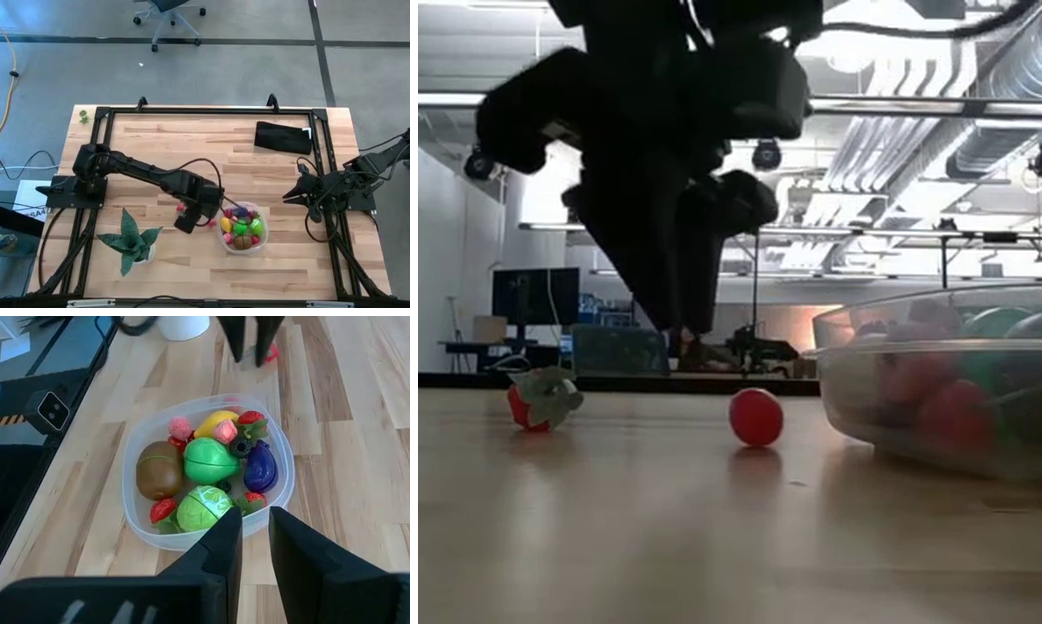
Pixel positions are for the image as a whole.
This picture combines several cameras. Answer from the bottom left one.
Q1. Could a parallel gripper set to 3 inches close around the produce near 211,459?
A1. Yes

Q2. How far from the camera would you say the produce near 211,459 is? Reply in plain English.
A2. The camera is separated from the produce near 211,459 by 28.1 centimeters.

